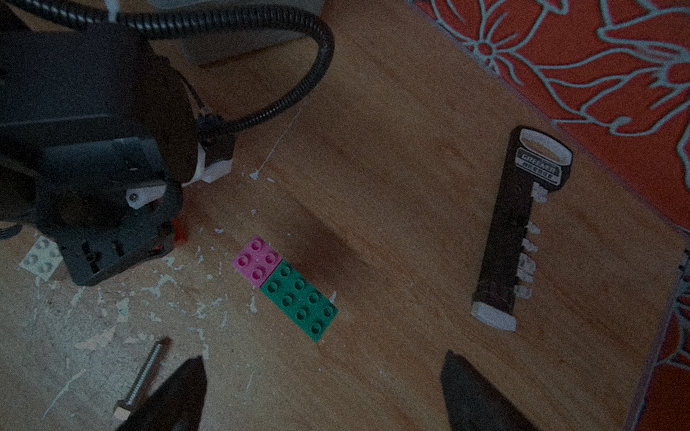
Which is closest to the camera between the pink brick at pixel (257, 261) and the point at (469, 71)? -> The pink brick at pixel (257, 261).
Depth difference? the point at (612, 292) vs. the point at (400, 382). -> 89 mm.
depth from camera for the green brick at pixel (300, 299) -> 250 mm.
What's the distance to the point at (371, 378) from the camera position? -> 343 mm.
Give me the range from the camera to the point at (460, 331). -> 378 mm.
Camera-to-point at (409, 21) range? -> 467 mm.
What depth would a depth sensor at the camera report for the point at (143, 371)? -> 283 mm.
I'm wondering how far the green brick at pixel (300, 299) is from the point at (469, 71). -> 426 mm.
